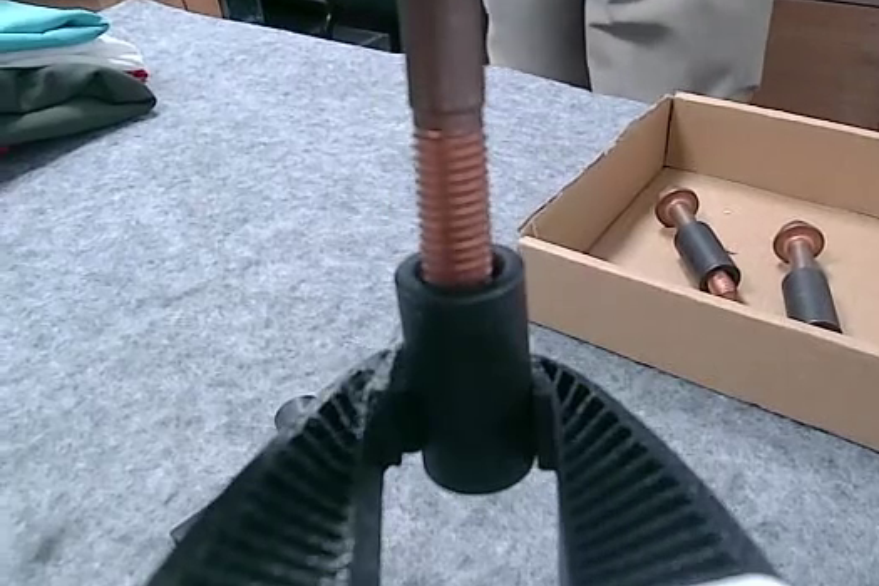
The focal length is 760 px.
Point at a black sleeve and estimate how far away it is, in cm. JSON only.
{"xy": [466, 372], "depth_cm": 11.5}
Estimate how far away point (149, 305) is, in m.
0.327
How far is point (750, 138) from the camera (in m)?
0.367
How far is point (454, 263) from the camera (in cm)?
10.8
